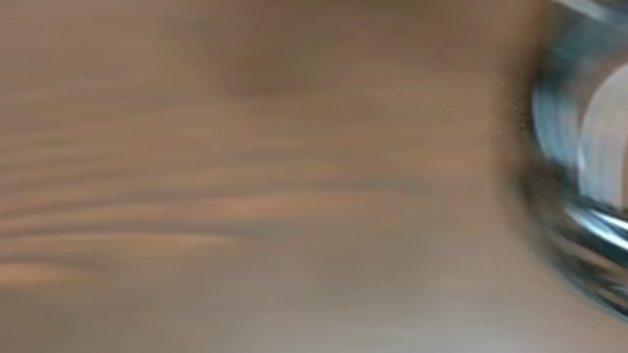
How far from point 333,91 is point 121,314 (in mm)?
153

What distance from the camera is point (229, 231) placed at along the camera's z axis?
0.330m

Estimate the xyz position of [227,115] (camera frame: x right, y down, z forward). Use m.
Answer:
(-0.043, -0.031, 0.336)

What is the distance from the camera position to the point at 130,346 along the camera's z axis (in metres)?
0.330

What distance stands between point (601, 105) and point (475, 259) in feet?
0.342

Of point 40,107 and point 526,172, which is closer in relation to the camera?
point 526,172

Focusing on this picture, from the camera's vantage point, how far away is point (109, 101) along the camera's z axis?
0.343 meters

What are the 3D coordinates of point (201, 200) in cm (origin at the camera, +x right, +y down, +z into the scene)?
(-5.5, 1.2, 33.4)

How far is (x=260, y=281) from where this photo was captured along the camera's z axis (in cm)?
32.7

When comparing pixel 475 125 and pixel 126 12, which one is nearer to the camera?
pixel 475 125

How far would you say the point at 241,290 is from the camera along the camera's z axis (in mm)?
327

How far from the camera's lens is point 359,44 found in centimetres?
33.3

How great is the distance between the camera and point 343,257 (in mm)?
323

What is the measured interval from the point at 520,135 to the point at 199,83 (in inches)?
6.58

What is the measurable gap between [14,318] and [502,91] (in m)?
0.269

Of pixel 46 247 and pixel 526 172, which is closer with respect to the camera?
pixel 526 172

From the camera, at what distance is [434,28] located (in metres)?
0.330

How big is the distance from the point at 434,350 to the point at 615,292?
0.097 metres

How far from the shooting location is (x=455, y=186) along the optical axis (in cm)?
32.1

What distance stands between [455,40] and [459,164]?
65 mm

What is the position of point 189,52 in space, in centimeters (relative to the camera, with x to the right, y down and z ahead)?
(-6.2, -6.4, 34.2)
